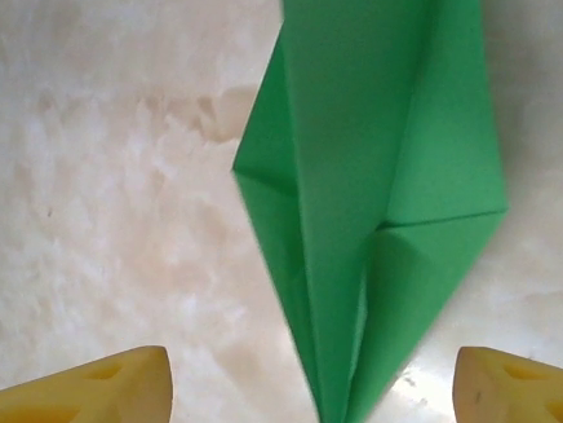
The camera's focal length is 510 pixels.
the green paper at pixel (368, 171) left/right of gripper = Right.
the green paper along-axis offset from the gripper tips = 89 mm.
